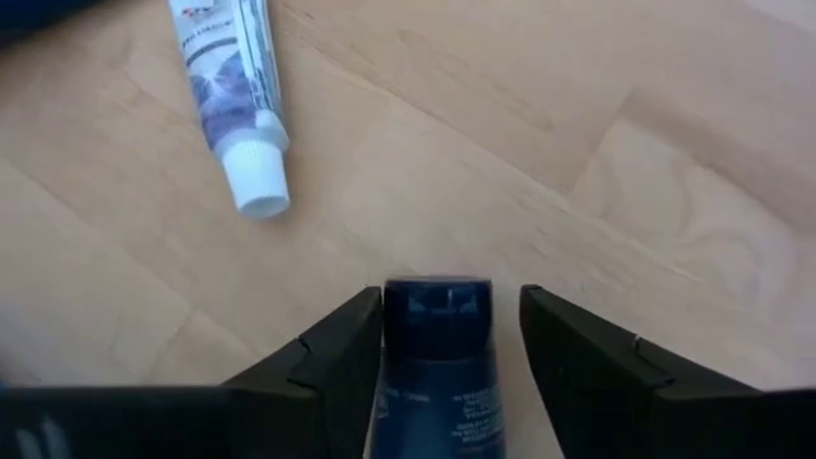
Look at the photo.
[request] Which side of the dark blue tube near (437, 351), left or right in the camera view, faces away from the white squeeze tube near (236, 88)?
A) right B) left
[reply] A
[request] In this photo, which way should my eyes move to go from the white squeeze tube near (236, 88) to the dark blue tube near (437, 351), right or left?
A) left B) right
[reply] B
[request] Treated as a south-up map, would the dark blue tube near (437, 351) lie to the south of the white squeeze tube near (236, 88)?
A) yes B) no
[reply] B
